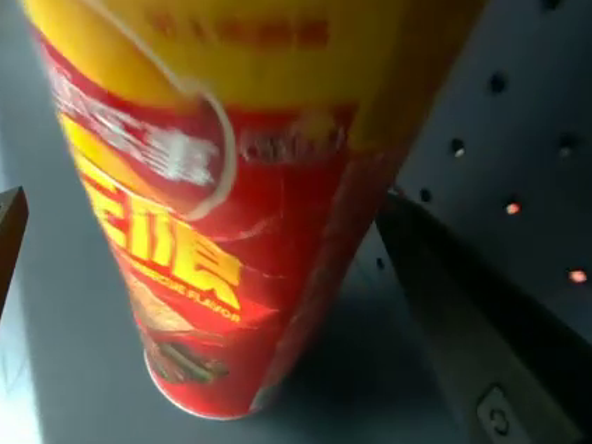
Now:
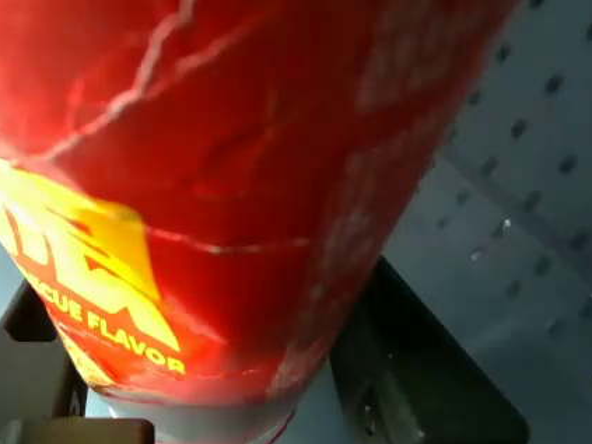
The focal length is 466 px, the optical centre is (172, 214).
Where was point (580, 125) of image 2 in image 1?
[507, 139]
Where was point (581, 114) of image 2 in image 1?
[509, 122]
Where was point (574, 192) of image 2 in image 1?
[501, 239]
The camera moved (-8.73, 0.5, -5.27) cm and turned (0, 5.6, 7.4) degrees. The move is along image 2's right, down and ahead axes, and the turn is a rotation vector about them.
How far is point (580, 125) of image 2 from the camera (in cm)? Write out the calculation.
Same point in image 1: (507, 139)
Lens distortion: small
With the camera's turn undone = (507, 139) rotated by (0, -5.6, -7.4) degrees = (431, 106)
Disparity in x = 431 − 580 = -149 px
Pixels from centre = 431 − 172 = 259 px
Depth = (focal length × move right − pixels from centre × move ahead) / disparity = (466 × (-8.73) − 259 × (-5.27)) / (-149) = (-4068.18 − (-1364.93)) / (-149) = -2703.25 / (-149) = 18.1 cm
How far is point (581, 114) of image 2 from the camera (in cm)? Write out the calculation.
Same point in image 1: (509, 122)
Lens distortion: small
With the camera's turn undone = (509, 122) rotated by (0, -5.6, -7.4) degrees = (431, 90)
Disparity in x = 431 − 581 = -150 px
Pixels from centre = 431 − 172 = 259 px
Depth = (focal length × move right − pixels from centre × move ahead) / disparity = (466 × (-8.73) − 259 × (-5.27)) / (-150) = (-4068.18 − (-1364.93)) / (-150) = -2703.25 / (-150) = 18.0 cm
